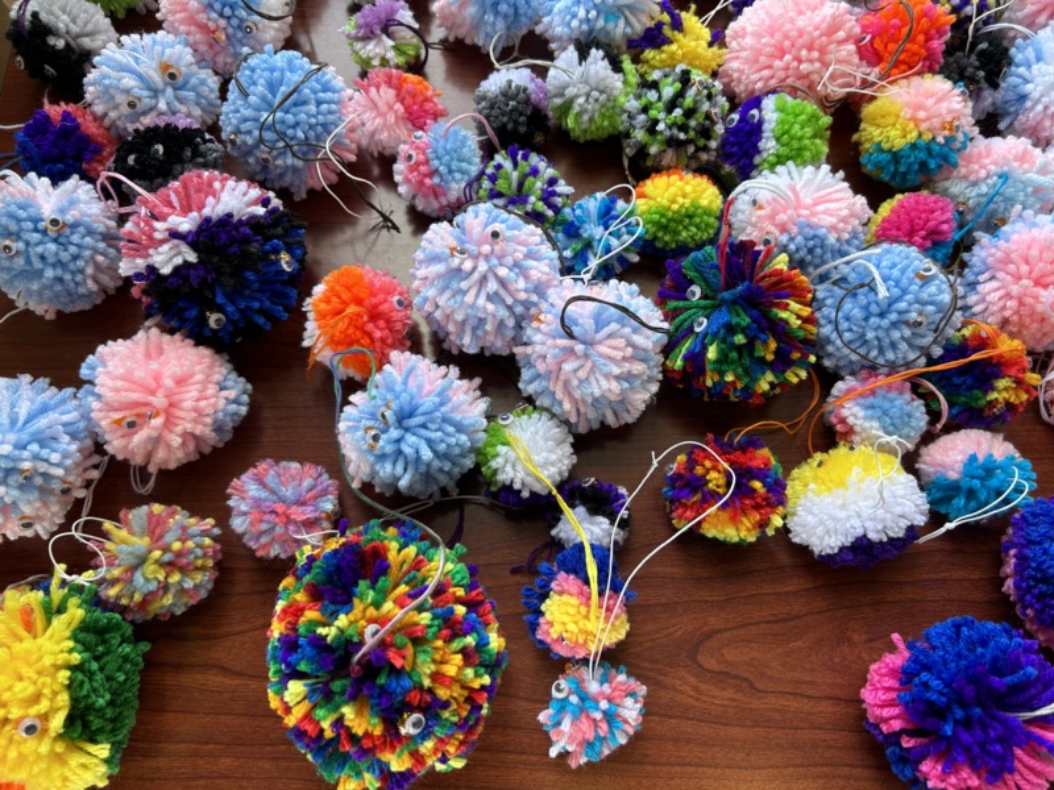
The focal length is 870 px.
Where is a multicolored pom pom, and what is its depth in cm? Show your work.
Position in the image: (282, 506)
Opposite edges: (231, 519), (337, 491)
Size in the image = sqrt((337 - 231)^2 + (519 - 491)^2) = 110 px
Actual size ≈ 4.8 cm
Distance = focal length * actual size / size in the image = 870 * 4.8 / 110 = 38.0 cm
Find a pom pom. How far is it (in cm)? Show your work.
Position in the image: (214, 257)
Opposite edges: (124, 227), (298, 283)
Size in the image = sqrt((298 - 124)^2 + (283 - 227)^2) = 183 px
Actual size ≈ 8.2 cm
Distance = focal length * actual size / size in the image = 870 * 8.2 / 183 = 39.0 cm
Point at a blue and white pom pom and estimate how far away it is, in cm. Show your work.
Position in the image: (482, 278)
Opposite edges: (443, 344), (521, 219)
Size in the image = sqrt((521 - 443)^2 + (344 - 219)^2) = 147 px
Actual size ≈ 6.7 cm
Distance = focal length * actual size / size in the image = 870 * 6.7 / 147 = 39.7 cm
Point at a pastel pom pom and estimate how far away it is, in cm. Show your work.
Position in the image: (161, 399)
Opposite edges: (82, 387), (247, 411)
Size in the image = sqrt((247 - 82)^2 + (411 - 387)^2) = 167 px
Actual size ≈ 7.3 cm
Distance = focal length * actual size / size in the image = 870 * 7.3 / 167 = 38.0 cm
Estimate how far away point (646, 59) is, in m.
0.46
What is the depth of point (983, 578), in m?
0.41
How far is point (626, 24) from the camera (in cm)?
45.3
